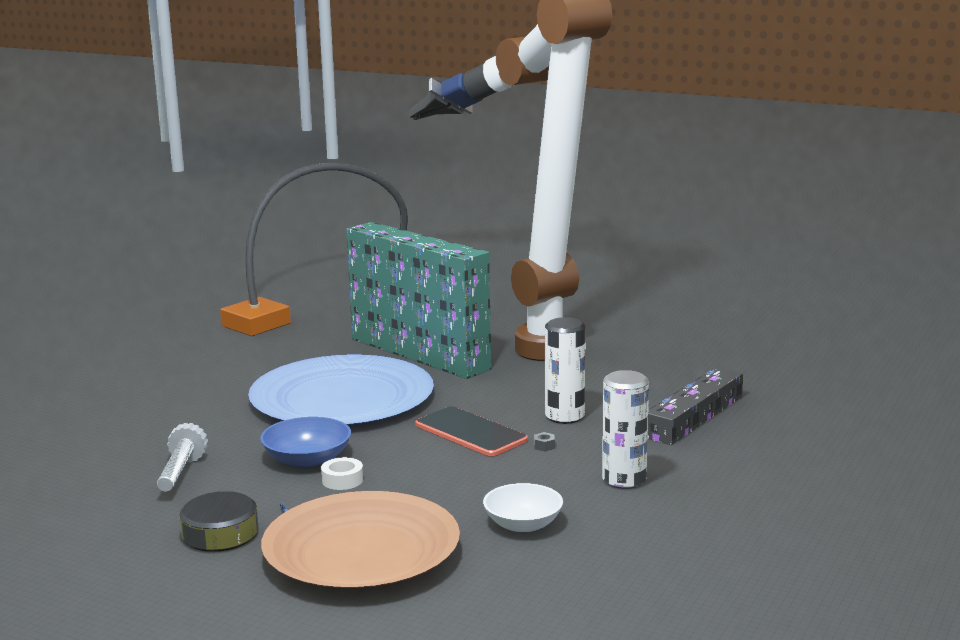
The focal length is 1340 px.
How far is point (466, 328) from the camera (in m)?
1.91
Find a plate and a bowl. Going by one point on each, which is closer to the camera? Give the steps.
Plate: pixel (341, 388), depth ≈ 189.7 cm
Bowl: pixel (523, 506), depth ≈ 153.9 cm
Compare the depths: 153.9 < 189.7
Closer: bowl
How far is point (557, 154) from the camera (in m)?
1.88
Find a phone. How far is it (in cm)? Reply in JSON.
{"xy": [472, 431], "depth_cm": 173.8}
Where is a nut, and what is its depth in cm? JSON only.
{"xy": [544, 441], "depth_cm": 169.1}
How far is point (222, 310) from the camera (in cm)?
215.4
